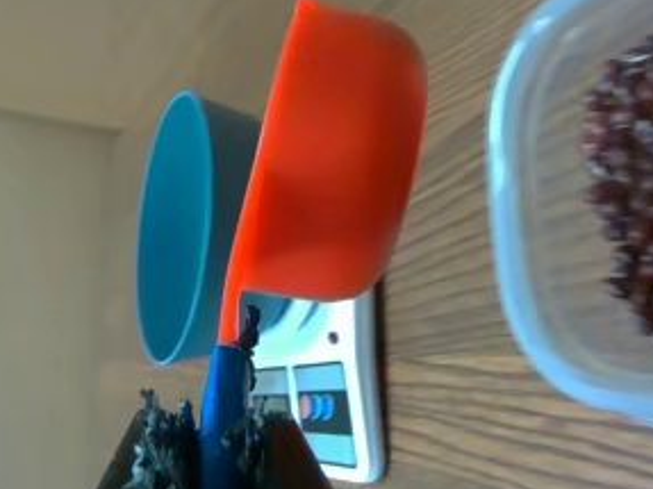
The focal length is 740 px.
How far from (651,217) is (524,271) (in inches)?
1.49

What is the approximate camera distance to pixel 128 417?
3.042ft

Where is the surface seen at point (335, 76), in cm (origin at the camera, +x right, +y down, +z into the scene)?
(0.1, -3.1, 13.4)

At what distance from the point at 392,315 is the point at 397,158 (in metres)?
0.278

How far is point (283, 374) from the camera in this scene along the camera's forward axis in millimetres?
474

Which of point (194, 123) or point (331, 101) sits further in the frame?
point (194, 123)

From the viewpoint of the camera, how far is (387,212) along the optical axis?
0.140 meters

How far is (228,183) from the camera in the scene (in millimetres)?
382

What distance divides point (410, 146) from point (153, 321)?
1.250 feet

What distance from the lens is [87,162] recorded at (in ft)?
3.943

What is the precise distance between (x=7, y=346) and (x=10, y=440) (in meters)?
0.142

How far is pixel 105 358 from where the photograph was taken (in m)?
1.096

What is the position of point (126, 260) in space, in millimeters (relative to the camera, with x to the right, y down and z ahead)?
(-291, 23, 1050)

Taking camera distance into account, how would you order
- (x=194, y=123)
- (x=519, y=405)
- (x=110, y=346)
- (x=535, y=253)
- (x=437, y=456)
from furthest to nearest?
1. (x=110, y=346)
2. (x=194, y=123)
3. (x=437, y=456)
4. (x=519, y=405)
5. (x=535, y=253)

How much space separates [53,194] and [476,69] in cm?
96.3

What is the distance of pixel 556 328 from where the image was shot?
20.9 cm

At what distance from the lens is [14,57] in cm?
91.9

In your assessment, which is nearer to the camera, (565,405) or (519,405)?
(565,405)

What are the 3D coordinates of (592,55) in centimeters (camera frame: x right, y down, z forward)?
(7.6, -5.5, 21.7)

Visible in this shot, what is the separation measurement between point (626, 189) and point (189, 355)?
260 millimetres

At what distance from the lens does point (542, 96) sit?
22.3 cm

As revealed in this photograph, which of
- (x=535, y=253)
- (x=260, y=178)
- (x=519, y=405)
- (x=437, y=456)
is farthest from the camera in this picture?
(x=437, y=456)

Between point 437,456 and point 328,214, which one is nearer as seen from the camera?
point 328,214
